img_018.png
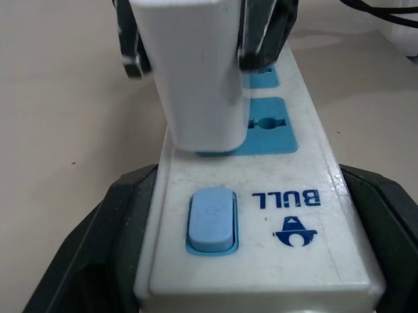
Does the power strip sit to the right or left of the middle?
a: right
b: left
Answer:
a
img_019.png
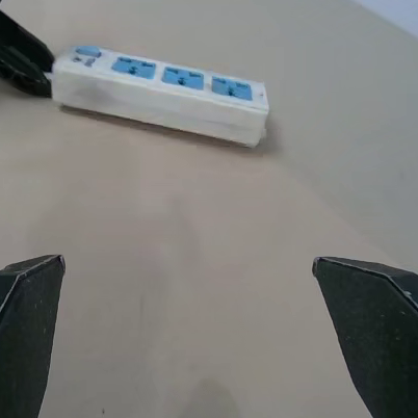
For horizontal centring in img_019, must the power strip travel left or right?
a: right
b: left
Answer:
a
